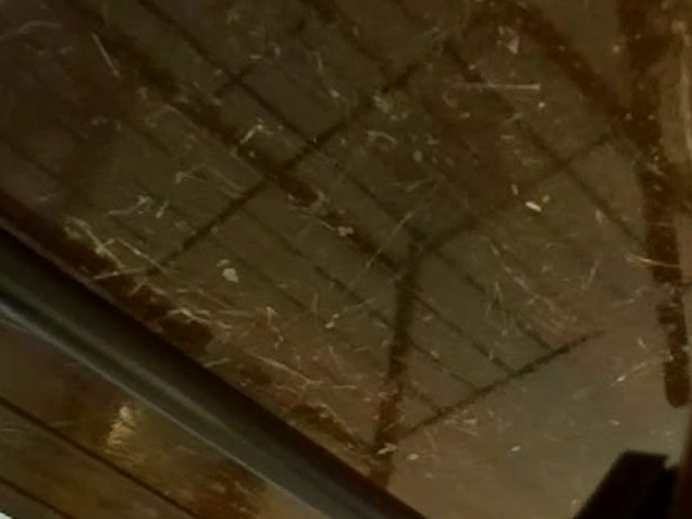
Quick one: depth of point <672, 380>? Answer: 44.9 cm
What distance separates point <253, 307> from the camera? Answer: 46.0 cm
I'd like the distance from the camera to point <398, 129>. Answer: 38.6 cm
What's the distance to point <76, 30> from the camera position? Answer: 38.3 cm
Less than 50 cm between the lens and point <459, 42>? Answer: yes
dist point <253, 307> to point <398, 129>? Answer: 11.1 cm
